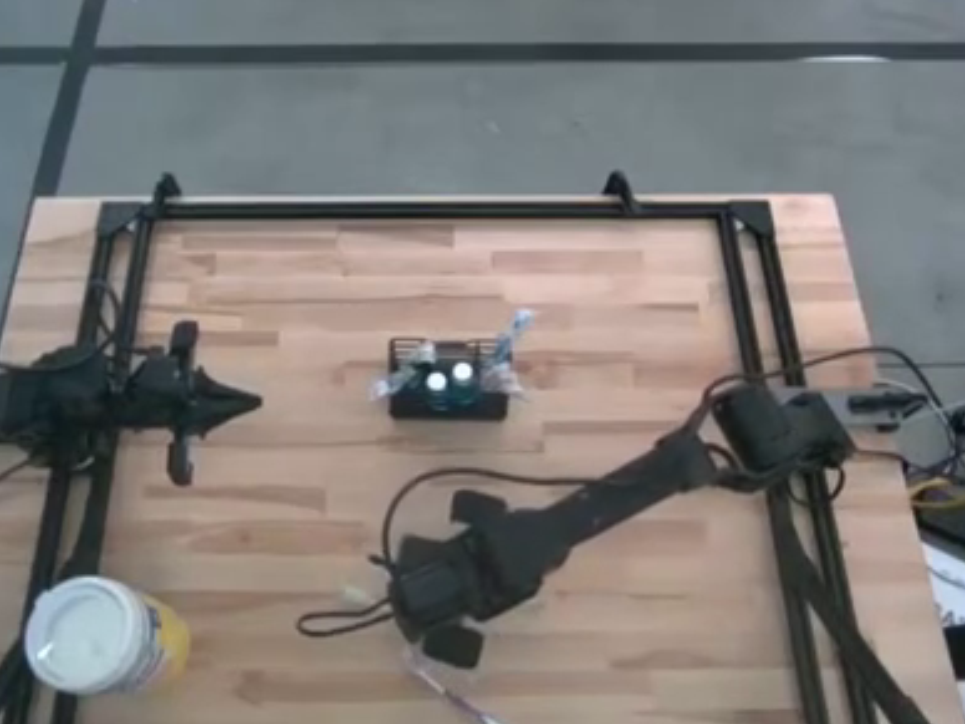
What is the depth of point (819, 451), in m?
0.885
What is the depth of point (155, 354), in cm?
84.4
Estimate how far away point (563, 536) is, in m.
0.707
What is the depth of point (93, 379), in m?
0.796
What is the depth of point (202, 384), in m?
0.895
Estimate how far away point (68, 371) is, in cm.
79.7
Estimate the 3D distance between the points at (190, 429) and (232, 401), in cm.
6.0
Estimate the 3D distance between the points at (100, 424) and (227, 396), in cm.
13.9
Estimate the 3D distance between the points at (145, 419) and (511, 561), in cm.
43.1
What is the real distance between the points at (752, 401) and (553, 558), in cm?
22.5
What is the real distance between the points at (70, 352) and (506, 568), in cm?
48.2
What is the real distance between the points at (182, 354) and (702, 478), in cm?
57.9
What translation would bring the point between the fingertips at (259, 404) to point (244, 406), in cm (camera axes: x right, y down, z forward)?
-1.4, 0.1, -1.4
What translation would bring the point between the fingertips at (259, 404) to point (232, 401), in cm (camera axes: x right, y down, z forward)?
-3.1, -0.3, -0.4
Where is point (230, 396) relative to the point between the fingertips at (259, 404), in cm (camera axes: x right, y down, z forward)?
-3.1, -1.0, -1.5
